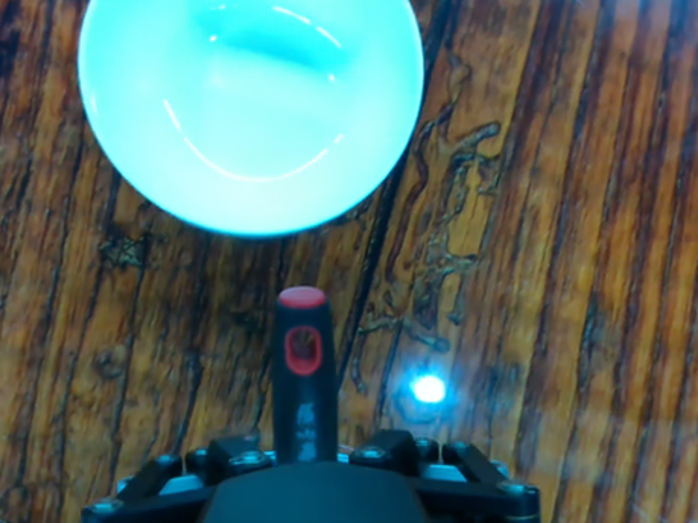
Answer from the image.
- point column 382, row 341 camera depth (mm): 388
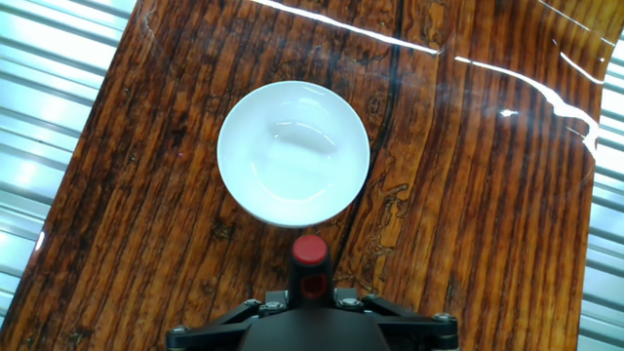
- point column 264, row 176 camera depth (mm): 499
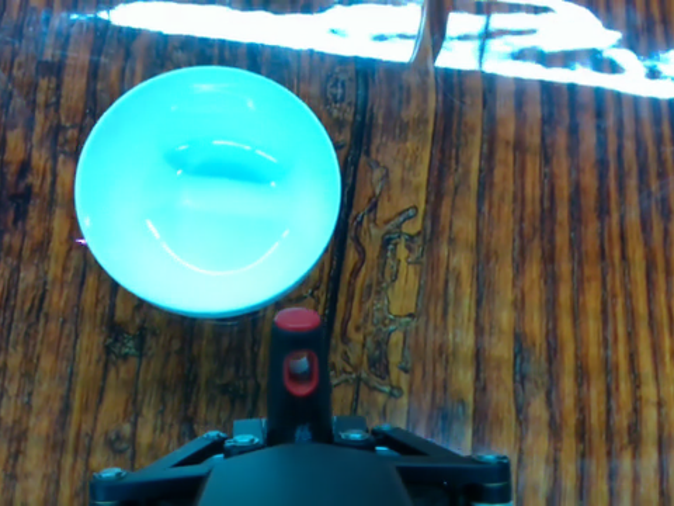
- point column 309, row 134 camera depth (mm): 394
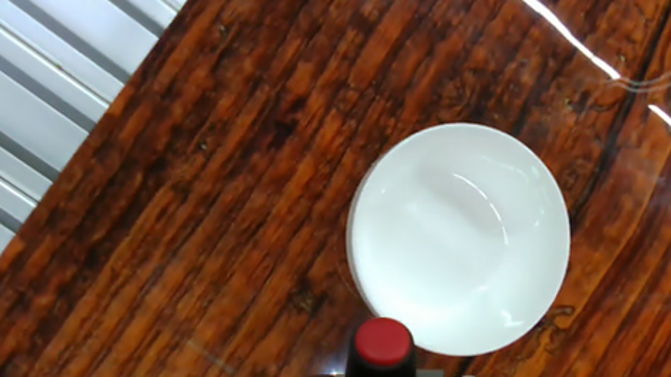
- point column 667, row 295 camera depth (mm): 530
